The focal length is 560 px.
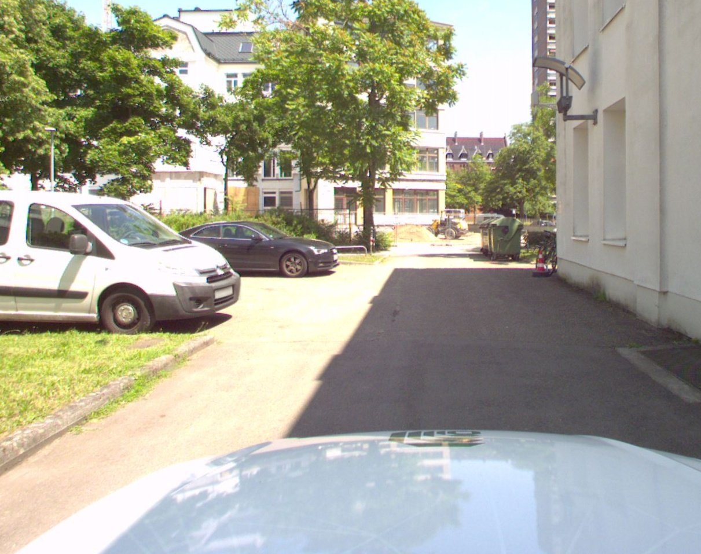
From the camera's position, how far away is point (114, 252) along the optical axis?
764 centimetres

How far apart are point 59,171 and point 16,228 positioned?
17778 millimetres

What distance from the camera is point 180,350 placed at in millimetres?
6360

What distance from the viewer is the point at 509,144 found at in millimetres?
64363

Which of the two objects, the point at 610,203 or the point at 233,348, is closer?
the point at 233,348

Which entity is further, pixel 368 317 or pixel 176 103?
pixel 176 103

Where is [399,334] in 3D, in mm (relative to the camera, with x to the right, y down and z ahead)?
(686, 713, 7219)

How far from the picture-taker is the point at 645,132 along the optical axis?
696 centimetres

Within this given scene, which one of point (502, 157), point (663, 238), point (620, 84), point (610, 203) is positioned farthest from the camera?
point (502, 157)

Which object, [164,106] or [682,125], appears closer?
[682,125]

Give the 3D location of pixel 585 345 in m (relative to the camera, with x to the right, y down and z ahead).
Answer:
(2.64, 0.76, 6.04)

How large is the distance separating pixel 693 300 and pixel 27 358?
7003 millimetres

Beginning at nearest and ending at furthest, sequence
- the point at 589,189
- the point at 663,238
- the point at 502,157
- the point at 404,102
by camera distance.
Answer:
the point at 663,238, the point at 589,189, the point at 404,102, the point at 502,157

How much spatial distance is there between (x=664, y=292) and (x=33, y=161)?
22981mm

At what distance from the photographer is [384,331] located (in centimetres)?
758

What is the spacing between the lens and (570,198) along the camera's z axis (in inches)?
442

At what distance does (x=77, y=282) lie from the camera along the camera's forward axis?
7768mm

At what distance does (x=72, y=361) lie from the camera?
582 cm

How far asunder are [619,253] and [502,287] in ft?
10.4

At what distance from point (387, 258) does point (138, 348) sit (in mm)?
14284

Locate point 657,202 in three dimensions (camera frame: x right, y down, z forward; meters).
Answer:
(3.96, -0.92, 6.65)

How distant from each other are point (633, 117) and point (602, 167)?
190 cm

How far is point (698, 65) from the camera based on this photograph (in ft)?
18.2
